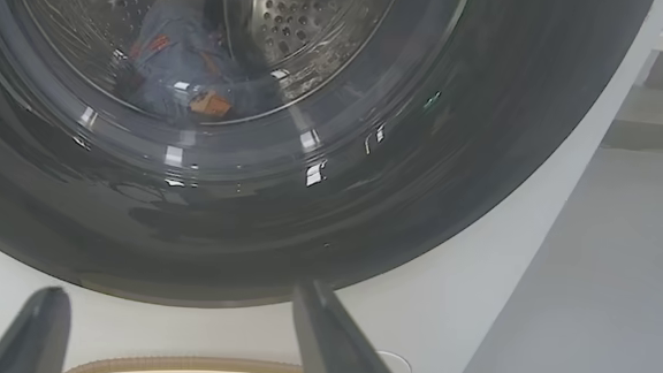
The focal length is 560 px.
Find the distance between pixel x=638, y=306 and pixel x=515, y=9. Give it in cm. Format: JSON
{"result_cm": 77.8}
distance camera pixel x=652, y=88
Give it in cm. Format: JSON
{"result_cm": 179.3}
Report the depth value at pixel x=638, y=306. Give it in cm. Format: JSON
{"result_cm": 98.4}
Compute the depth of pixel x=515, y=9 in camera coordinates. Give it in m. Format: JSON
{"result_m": 0.368}
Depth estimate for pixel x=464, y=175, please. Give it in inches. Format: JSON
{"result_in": 16.2}
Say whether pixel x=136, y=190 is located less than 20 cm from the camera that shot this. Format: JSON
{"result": false}
